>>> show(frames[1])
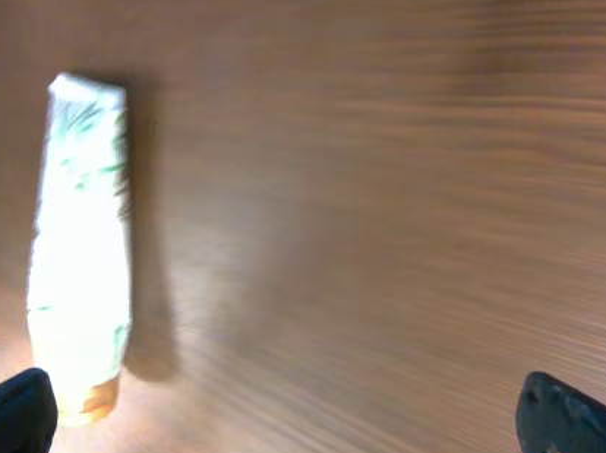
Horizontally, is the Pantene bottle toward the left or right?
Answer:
Left
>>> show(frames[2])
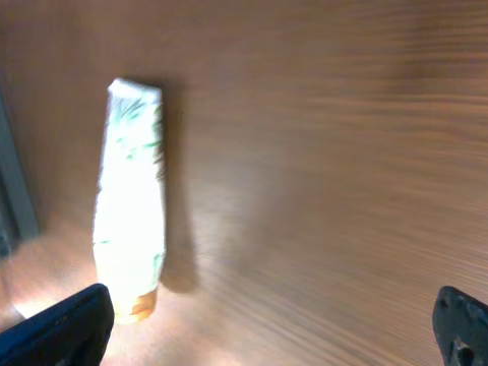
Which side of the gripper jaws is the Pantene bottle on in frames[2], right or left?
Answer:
Left
